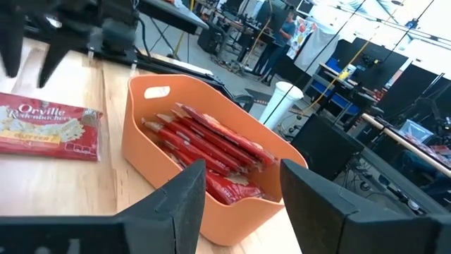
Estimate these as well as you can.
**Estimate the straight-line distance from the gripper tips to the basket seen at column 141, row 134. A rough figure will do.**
Close to 22 centimetres.

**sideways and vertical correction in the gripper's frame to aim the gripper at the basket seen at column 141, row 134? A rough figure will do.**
It's 12 centimetres left and 6 centimetres down in the gripper's frame.

